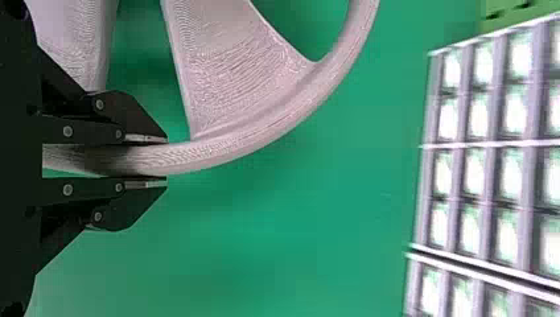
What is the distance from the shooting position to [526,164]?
13.45 inches

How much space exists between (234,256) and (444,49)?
1.451ft

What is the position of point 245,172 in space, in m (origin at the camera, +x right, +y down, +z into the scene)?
(-0.039, 0.012, 0.305)

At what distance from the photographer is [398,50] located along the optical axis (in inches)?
16.74

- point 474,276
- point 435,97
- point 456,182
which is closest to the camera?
point 474,276

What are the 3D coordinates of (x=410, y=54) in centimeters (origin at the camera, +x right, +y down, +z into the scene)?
(20.0, -16.5, 44.0)

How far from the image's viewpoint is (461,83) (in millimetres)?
419

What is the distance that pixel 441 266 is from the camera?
0.398m

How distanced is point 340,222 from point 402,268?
0.150 meters

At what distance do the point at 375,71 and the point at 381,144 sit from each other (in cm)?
10.3

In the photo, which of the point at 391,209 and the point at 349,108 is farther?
the point at 391,209

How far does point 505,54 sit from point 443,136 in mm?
130

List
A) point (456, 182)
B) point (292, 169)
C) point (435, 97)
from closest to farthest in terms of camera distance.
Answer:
1. point (292, 169)
2. point (456, 182)
3. point (435, 97)

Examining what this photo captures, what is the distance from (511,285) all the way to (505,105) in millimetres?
225

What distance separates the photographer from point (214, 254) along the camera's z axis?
28.8 centimetres

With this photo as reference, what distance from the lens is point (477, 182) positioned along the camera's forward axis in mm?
382

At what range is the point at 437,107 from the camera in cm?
44.3

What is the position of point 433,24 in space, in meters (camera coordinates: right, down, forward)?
(0.254, -0.228, 0.471)

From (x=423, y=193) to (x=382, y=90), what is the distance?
0.173m

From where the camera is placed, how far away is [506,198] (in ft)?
1.156

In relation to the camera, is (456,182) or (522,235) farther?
(456,182)

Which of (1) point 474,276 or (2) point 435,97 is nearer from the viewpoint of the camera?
(1) point 474,276

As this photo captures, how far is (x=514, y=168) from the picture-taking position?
1.151ft
